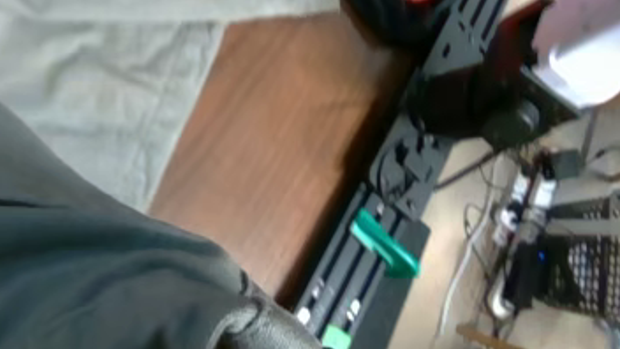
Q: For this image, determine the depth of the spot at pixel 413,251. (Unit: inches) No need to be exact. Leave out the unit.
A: 20
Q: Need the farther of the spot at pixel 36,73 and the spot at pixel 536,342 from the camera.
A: spot at pixel 536,342
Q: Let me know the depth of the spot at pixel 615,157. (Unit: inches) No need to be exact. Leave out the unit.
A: 95
